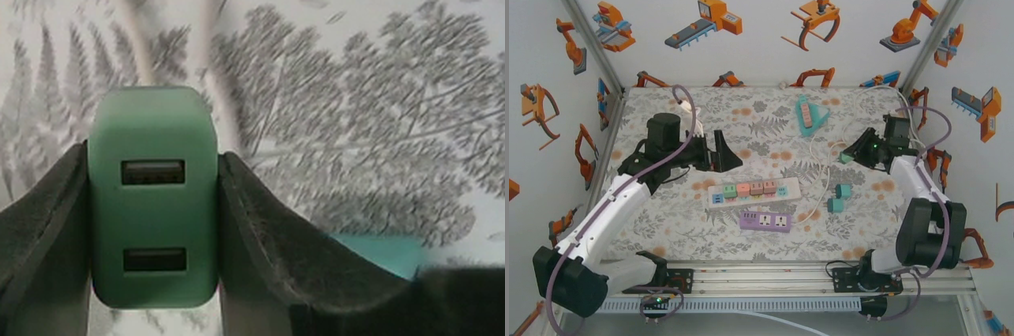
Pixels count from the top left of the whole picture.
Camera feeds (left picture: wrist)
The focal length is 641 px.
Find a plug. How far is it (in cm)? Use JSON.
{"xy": [153, 219], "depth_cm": 12.5}
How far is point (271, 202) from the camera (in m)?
0.107
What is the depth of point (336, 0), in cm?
22.3
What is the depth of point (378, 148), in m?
0.227
